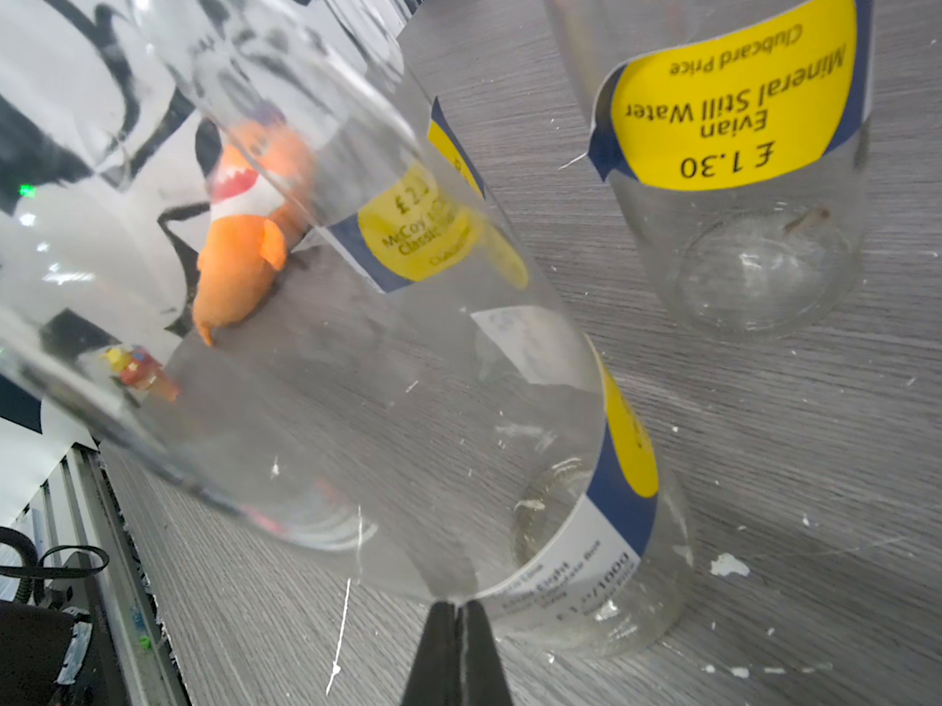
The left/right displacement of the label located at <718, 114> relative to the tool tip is 5.7 cm to the right.
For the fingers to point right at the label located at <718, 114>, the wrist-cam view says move up.
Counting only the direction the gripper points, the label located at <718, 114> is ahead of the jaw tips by 5.6 cm.
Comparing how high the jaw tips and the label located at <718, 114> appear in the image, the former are lower.
